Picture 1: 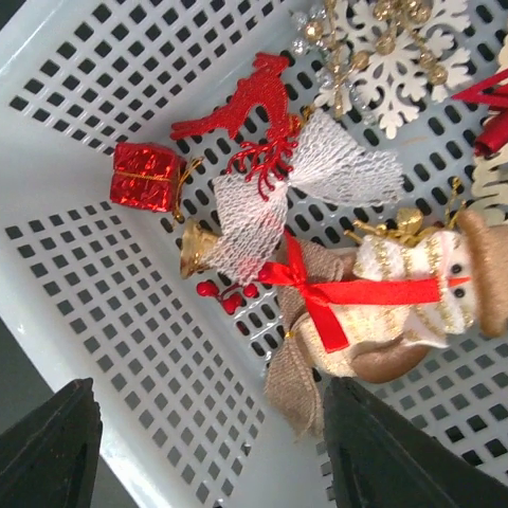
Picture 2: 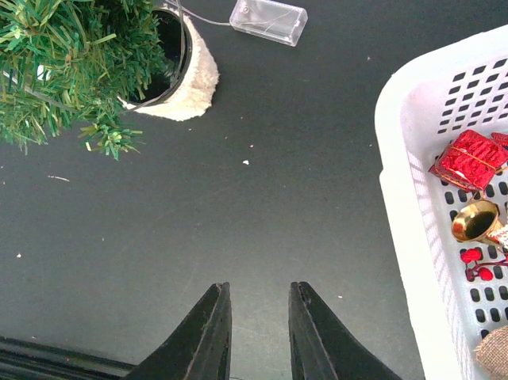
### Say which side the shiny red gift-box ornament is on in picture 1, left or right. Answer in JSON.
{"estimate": "left"}

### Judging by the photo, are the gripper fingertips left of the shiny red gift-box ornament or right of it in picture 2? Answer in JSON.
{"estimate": "left"}

